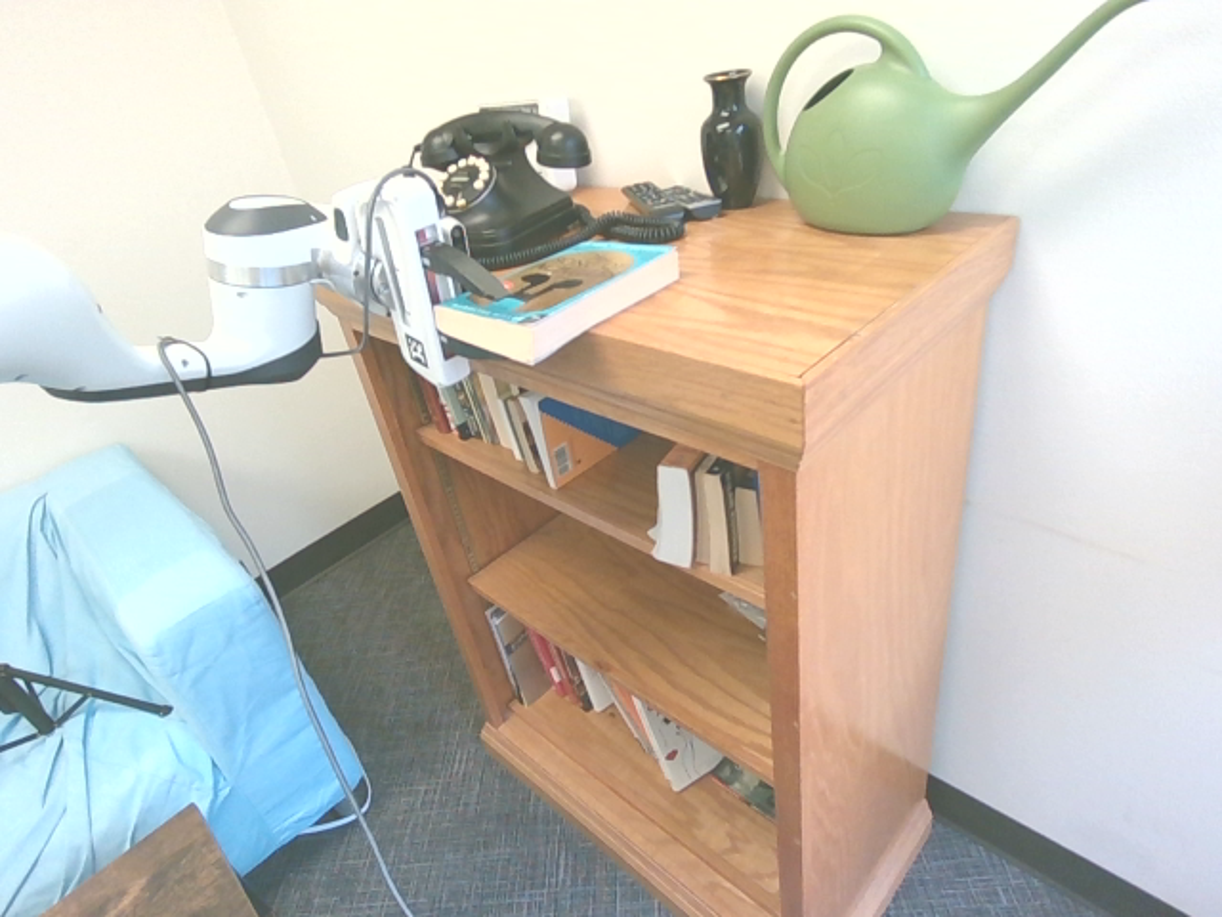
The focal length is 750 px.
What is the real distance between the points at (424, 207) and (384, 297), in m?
0.111
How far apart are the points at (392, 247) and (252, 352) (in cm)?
17.9
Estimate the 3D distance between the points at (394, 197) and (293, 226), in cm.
13.8
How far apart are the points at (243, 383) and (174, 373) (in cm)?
7.1
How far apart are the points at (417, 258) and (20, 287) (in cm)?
28.5
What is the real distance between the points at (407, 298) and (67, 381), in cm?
27.8
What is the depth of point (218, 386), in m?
0.706
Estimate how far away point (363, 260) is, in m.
0.711
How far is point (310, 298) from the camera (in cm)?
74.7
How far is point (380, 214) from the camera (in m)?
0.662
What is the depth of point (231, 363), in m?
0.711
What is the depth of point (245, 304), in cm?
70.8
